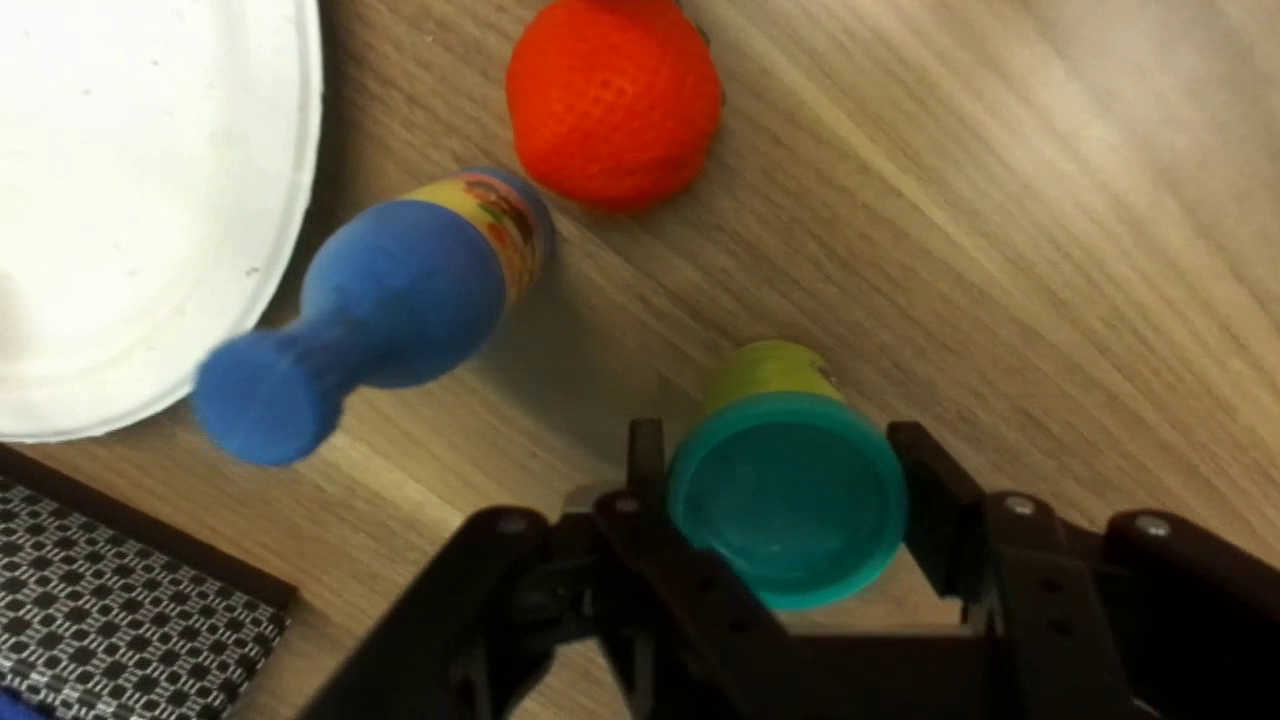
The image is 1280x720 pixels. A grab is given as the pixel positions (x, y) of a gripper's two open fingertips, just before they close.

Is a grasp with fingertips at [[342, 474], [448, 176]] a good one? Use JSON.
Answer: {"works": true}

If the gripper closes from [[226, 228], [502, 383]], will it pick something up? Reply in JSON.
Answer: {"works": true}

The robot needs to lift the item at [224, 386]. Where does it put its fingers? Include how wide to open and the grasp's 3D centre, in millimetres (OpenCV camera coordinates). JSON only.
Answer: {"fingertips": [[236, 233], [493, 379]], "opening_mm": 45, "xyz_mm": [-44, -9, 116]}

